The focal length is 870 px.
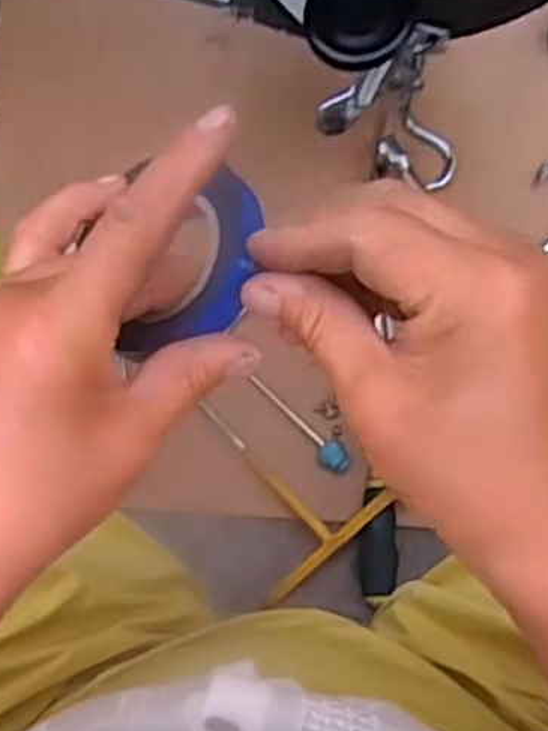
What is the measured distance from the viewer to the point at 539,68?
3.018 ft

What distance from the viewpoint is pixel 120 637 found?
43.6 centimetres

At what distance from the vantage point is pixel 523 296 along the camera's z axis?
0.257 metres

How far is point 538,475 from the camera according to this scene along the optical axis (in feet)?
0.888

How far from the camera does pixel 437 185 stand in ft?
2.960

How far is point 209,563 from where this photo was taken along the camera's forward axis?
80.9 centimetres

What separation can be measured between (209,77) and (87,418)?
2.519ft

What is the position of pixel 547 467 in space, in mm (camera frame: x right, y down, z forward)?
(81, 32, 271)

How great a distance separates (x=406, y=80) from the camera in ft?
2.495

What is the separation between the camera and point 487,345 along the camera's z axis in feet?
0.847

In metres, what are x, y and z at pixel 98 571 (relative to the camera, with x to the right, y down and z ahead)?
(-0.090, 0.105, 0.429)

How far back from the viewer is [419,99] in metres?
0.925

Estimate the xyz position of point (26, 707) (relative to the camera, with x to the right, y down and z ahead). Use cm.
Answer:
(-12.9, 17.8, 41.8)

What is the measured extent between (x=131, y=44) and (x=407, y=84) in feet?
1.142

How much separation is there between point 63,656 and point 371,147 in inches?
23.60

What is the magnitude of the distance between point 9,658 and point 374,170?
61.0 cm
